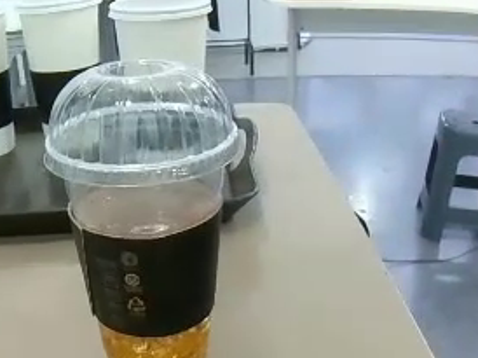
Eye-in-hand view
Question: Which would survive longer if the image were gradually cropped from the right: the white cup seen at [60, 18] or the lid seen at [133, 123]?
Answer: the white cup

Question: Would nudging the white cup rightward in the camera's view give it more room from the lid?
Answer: no

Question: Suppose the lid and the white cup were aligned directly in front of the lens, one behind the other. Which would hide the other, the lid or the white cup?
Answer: the lid

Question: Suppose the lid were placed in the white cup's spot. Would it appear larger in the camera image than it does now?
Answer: no

